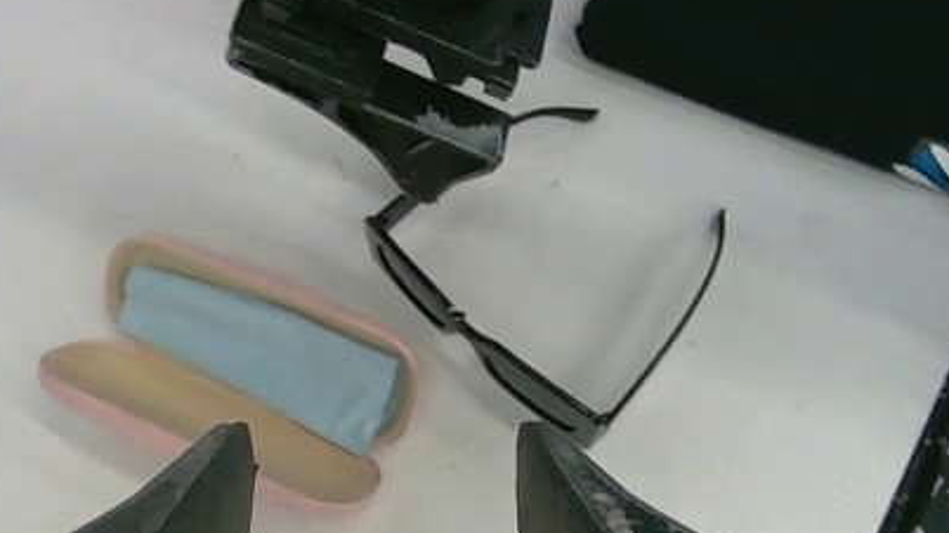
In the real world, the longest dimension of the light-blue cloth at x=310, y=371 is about 138 millimeters.
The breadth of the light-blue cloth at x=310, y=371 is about 44 millimeters.
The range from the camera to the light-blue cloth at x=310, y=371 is 415 millimeters.
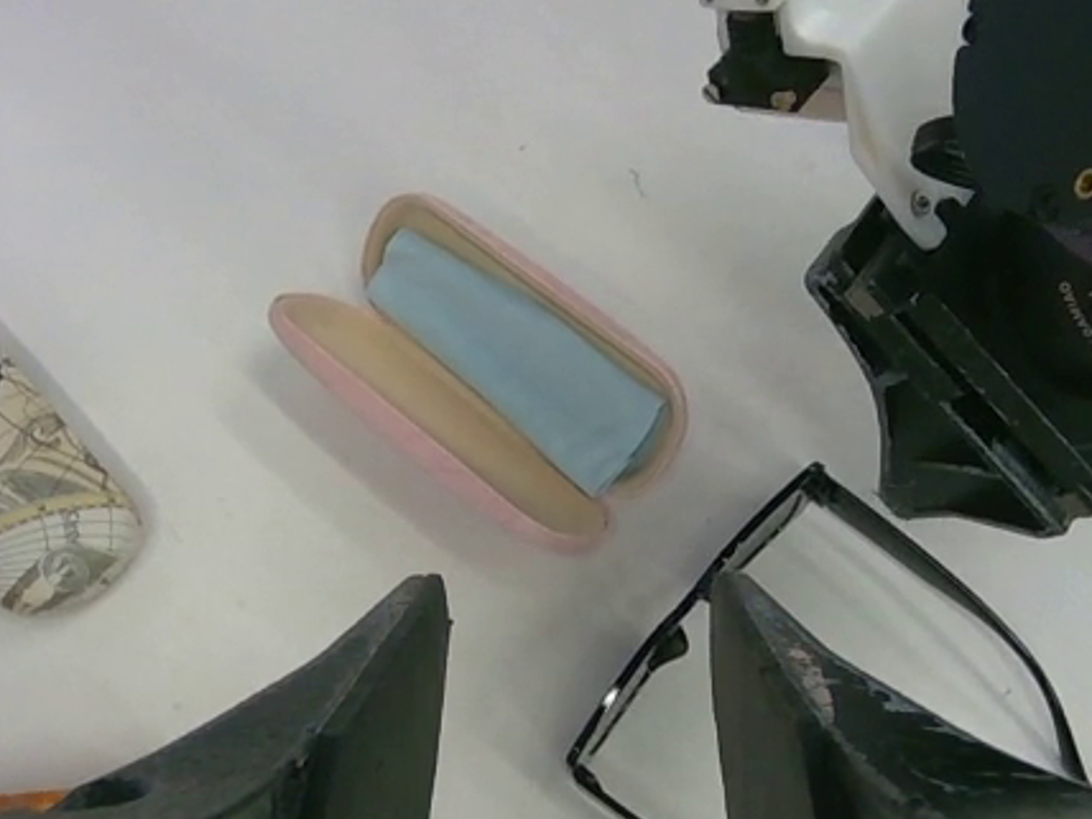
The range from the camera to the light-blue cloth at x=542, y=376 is 401 millimeters.
